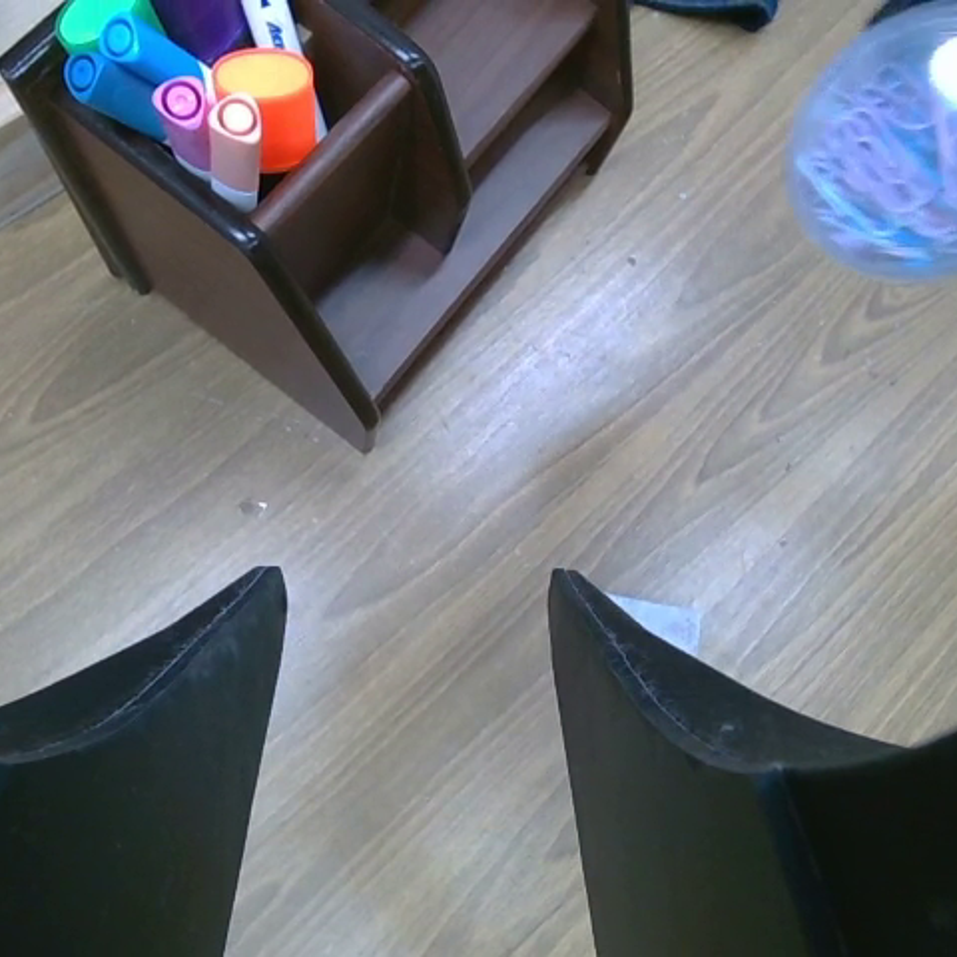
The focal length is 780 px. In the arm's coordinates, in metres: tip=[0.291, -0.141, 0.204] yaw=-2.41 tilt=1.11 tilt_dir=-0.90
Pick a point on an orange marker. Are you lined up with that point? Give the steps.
Orange marker: at (276, 78)
Spot straight below the gripper: (387, 632)
Offset right in the picture ≈ -0.034 m
Offset up in the picture ≈ 0.136 m
Picture right, in the arm's axes = (cos(yaw), sin(yaw)) = (cos(-2.41), sin(-2.41)) = (-0.744, -0.668)
Picture up, in the arm's axes = (-sin(yaw), cos(yaw)) = (0.668, -0.744)
Move = offset right · picture right + offset up · picture up = -0.034 · (-0.744, -0.668) + 0.136 · (0.668, -0.744) = (0.116, -0.078) m
Target = tip + move = (0.291, -0.141) + (0.116, -0.078) = (0.407, -0.219) m
Length of the move = √(0.116² + (-0.078)²) = 0.140 m
Lined up (within 0.02 m)? 0.140 ≥ 0.02, so no
